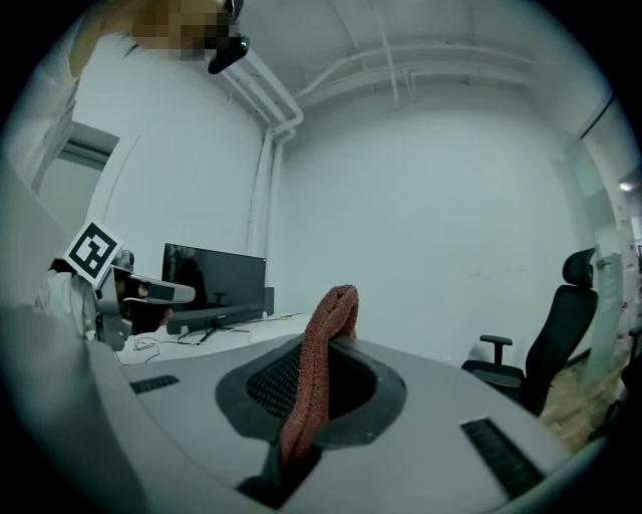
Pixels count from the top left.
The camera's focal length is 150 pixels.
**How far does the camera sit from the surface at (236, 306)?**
813 mm

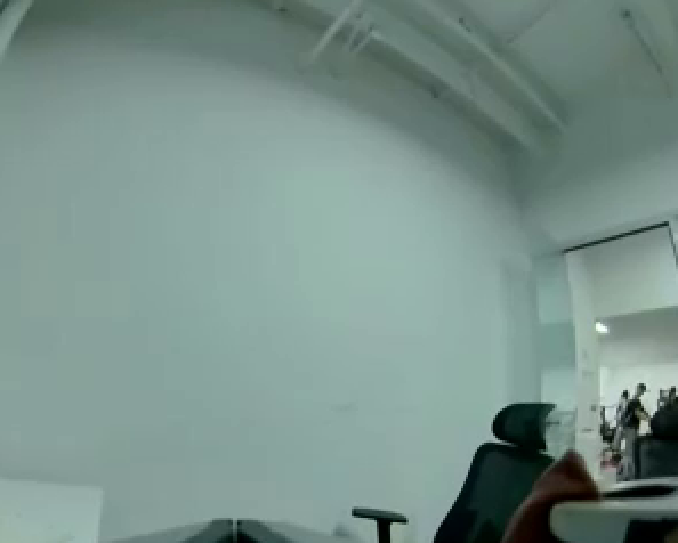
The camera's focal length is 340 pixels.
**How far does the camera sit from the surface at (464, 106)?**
3068 mm

